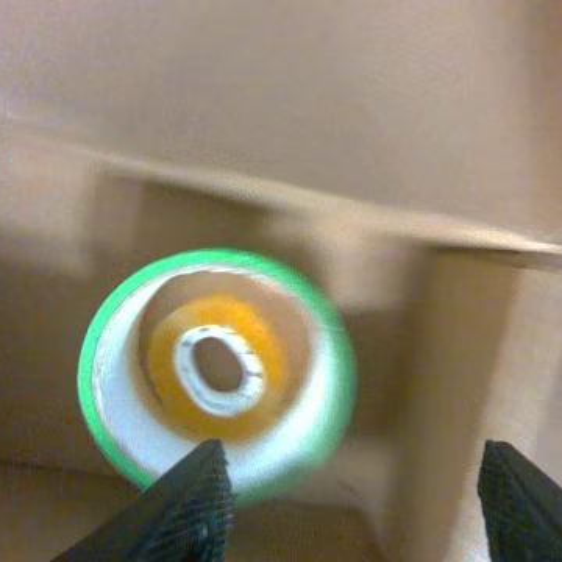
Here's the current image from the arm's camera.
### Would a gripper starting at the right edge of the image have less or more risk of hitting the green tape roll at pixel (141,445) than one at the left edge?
Less

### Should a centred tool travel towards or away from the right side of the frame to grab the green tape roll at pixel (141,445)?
Away from

